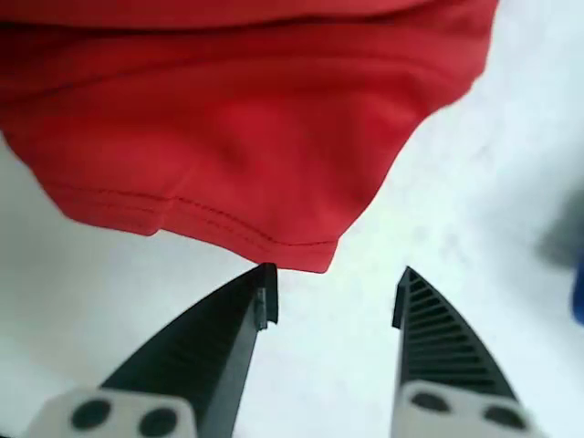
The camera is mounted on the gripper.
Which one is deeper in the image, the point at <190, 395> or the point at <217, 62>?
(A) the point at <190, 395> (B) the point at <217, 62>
B
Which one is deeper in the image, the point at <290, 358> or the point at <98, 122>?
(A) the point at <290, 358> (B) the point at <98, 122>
A
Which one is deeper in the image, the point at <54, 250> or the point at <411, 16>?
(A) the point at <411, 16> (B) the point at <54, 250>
B
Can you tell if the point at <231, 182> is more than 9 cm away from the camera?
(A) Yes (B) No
A
